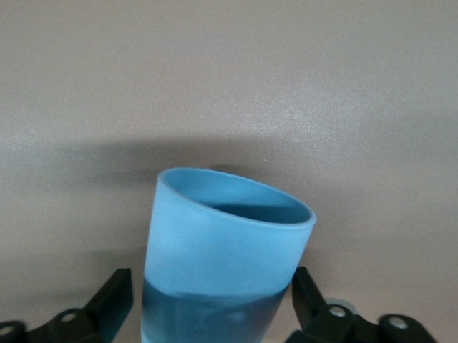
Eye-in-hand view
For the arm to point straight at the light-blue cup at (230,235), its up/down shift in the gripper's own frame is 4.3 cm up.
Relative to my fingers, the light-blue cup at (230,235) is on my right.
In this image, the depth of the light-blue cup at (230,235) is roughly 10.3 cm.
